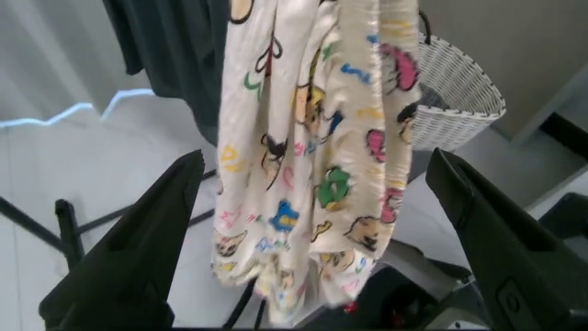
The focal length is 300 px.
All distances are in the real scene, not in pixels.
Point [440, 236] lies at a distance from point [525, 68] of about 783 mm.
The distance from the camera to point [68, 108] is 1157 mm.
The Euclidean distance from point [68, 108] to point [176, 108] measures 403 mm.
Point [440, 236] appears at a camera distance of 984 mm.
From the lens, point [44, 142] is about 1080 mm away.
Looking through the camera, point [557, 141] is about 1336 mm away.
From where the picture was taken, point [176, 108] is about 1244 mm away.
